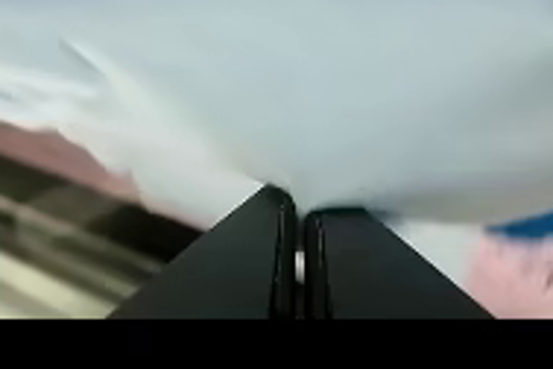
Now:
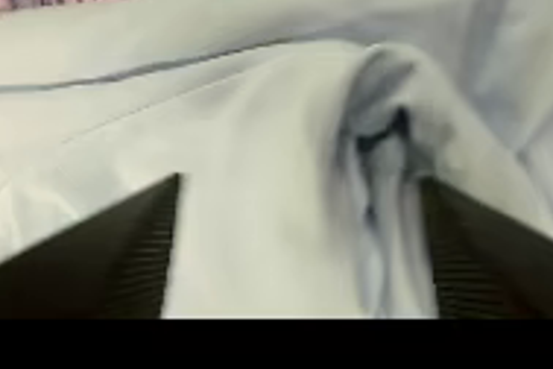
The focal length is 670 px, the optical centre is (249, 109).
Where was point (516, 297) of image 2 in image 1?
on the gripper
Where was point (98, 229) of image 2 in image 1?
on the gripper
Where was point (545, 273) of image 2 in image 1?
on the gripper
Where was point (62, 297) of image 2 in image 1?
on the gripper
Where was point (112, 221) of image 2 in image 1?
on the gripper
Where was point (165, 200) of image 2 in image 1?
moved
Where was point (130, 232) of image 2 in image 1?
on the gripper
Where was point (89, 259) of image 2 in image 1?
on the gripper
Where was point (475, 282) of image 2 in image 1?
on the gripper
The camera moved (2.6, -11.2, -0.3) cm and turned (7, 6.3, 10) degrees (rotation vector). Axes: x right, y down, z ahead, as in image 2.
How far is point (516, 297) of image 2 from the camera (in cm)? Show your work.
Same point in image 1: it moves with the camera, so can't triangulate
Depth by eye ≈ 12.4 cm
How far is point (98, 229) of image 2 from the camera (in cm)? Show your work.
Same point in image 1: it moves with the camera, so can't triangulate
Depth by eye ≈ 13.7 cm
